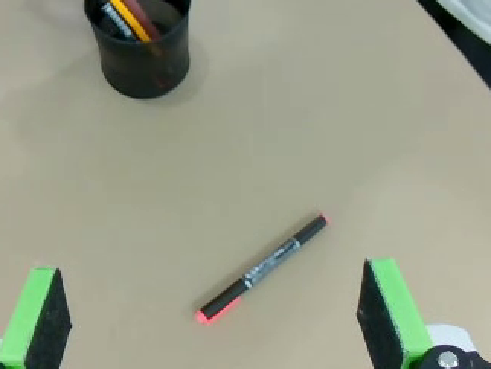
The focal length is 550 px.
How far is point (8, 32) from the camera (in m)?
0.516
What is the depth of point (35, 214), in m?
0.448
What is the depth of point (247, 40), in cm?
51.9
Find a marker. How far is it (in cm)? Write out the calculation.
Position in the image: (229, 296)
Endpoints: (200, 321), (326, 220)
Span in pixels = sqrt((326 - 200)**2 + (321 - 220)**2) = 161 px
True span ~ 13.2 cm
Depth = focal length * true span / span in pixels = 550 * 13.2 / 161 = 45.1 cm
